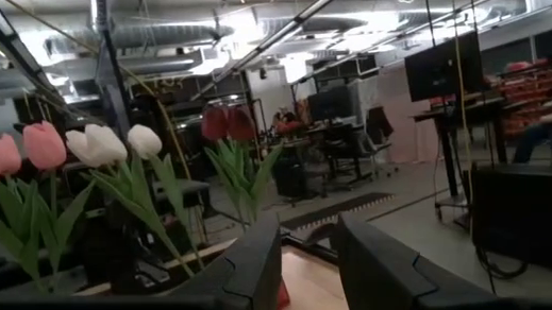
Query: Give me the range from the camera to the surface at <345, 68>. Report lengths in metres. Round it. Leave out the unit.
Result: 5.8
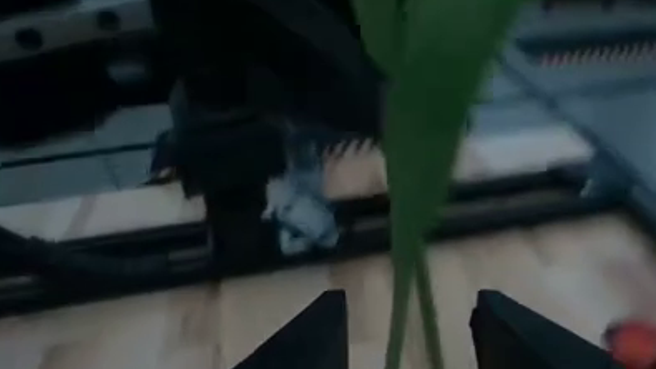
Query: Give me the range from the camera to the surface at <640, 52>. Report lengths in metres. Round it. Leave out the unit.
Result: 3.1
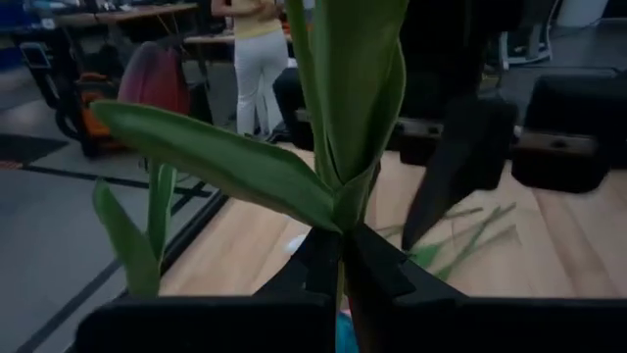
Query: Give me the range from the camera to the surface at <72, 197>. Report lengths in metres. Round it. Leave out the unit.
Result: 2.1
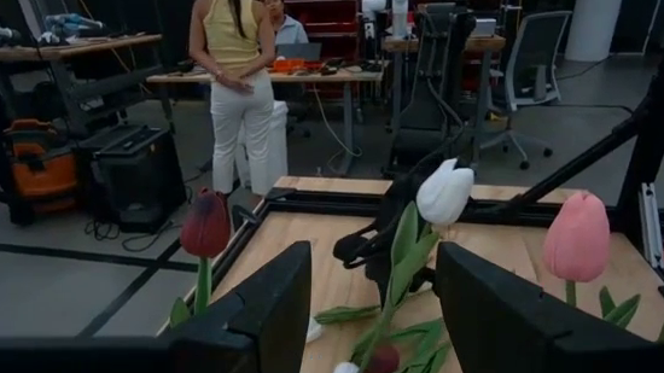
Query: Give me the range from the camera to the surface at <335, 13>. Report lengths in metres. Round it. Leave out the unit.
Result: 3.6
